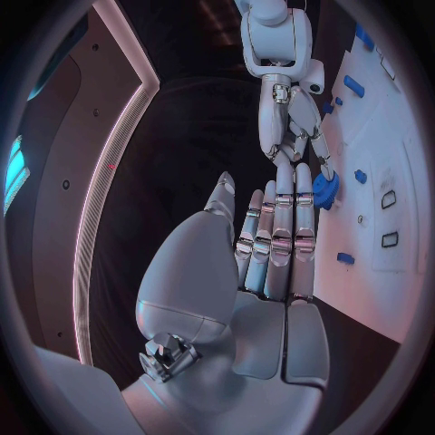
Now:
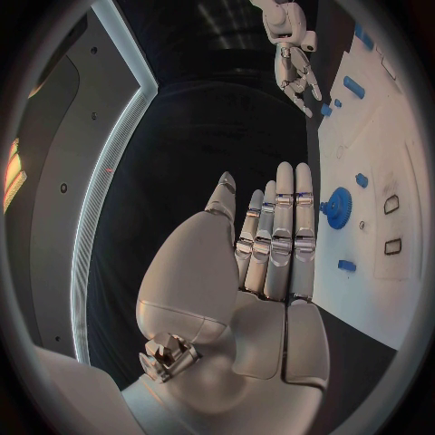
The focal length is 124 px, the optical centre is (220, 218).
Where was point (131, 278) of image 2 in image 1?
[134, 273]
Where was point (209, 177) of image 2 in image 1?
[211, 172]
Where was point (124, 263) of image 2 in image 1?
[126, 258]
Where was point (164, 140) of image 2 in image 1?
[166, 136]
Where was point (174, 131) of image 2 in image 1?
[176, 127]
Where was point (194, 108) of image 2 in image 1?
[196, 104]
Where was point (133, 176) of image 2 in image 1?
[135, 172]
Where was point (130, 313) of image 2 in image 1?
[133, 307]
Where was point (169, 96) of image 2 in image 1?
[171, 92]
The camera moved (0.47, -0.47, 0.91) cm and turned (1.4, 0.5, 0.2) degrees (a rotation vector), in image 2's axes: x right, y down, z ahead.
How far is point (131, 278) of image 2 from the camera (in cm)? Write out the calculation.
Same point in image 1: (134, 273)
Lens distortion: too large to triangulate
Depth by eye ≈ 68.1 cm
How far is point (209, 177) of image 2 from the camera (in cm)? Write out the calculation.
Same point in image 1: (211, 172)
Lens distortion: too large to triangulate
Depth by eye ≈ 68.1 cm
